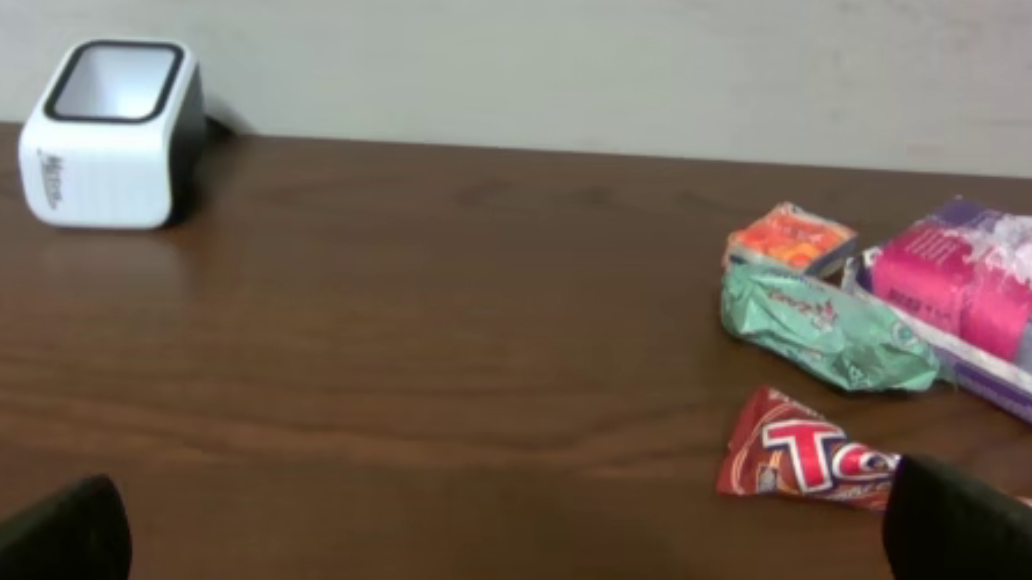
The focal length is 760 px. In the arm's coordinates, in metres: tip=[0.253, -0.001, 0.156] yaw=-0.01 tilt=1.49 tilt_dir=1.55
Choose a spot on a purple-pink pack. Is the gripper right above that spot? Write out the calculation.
Purple-pink pack: at (1030, 302)
Where the gripper would land: below the picture
Offset right in the picture: about 0.267 m
Offset up in the picture: about 0.243 m
Picture right, in the arm's axes = (cos(yaw), sin(yaw)) = (cos(-0.01), sin(-0.01)) = (1.000, -0.010)
Picture up, in the arm's axes = (-sin(yaw), cos(yaw)) = (0.010, 1.000)
Move = offset right * picture right + offset up * picture up = 0.267 * (1.000, -0.010) + 0.243 * (0.010, 1.000) = (0.269, 0.240) m
Target = tip + move = (0.253, -0.001) + (0.269, 0.240) = (0.522, 0.239) m
Length of the move = sqrt(0.269^2 + 0.240^2) = 0.361 m
Lined up (within 0.02 m)? 0.361 >= 0.02, so no
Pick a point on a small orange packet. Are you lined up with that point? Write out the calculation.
Small orange packet: at (791, 240)
Where the gripper would land: below the picture
Offset right in the picture: about 0.185 m
Offset up in the picture: about 0.334 m
Picture right, in the arm's axes = (cos(yaw), sin(yaw)) = (cos(-0.01), sin(-0.01)) = (1.000, -0.010)
Picture up, in the arm's axes = (-sin(yaw), cos(yaw)) = (0.010, 1.000)
Move = offset right * picture right + offset up * picture up = 0.185 * (1.000, -0.010) + 0.334 * (0.010, 1.000) = (0.188, 0.332) m
Target = tip + move = (0.253, -0.001) + (0.188, 0.332) = (0.441, 0.331) m
Length of the move = sqrt(0.188^2 + 0.332^2) = 0.382 m
Lined up (within 0.02 m)? 0.382 >= 0.02, so no
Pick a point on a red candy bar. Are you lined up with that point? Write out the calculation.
Red candy bar: at (829, 455)
Where the gripper would land: below the picture
Offset right in the picture: about 0.142 m
Offset up in the picture: about 0.161 m
Picture right, in the arm's axes = (cos(yaw), sin(yaw)) = (cos(-0.01), sin(-0.01)) = (1.000, -0.010)
Picture up, in the arm's axes = (-sin(yaw), cos(yaw)) = (0.010, 1.000)
Move = offset right * picture right + offset up * picture up = 0.142 * (1.000, -0.010) + 0.161 * (0.010, 1.000) = (0.144, 0.160) m
Target = tip + move = (0.253, -0.001) + (0.144, 0.160) = (0.397, 0.159) m
Length of the move = sqrt(0.144^2 + 0.160^2) = 0.215 m
Lined up (within 0.02 m)? 0.215 >= 0.02, so no
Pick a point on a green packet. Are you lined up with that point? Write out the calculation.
Green packet: at (829, 330)
Where the gripper would land: below the picture
Offset right in the picture: about 0.178 m
Offset up in the picture: about 0.253 m
Picture right, in the arm's axes = (cos(yaw), sin(yaw)) = (cos(-0.01), sin(-0.01)) = (1.000, -0.010)
Picture up, in the arm's axes = (-sin(yaw), cos(yaw)) = (0.010, 1.000)
Move = offset right * picture right + offset up * picture up = 0.178 * (1.000, -0.010) + 0.253 * (0.010, 1.000) = (0.181, 0.251) m
Target = tip + move = (0.253, -0.001) + (0.181, 0.251) = (0.434, 0.250) m
Length of the move = sqrt(0.181^2 + 0.251^2) = 0.309 m
Lined up (within 0.02 m)? 0.309 >= 0.02, so no
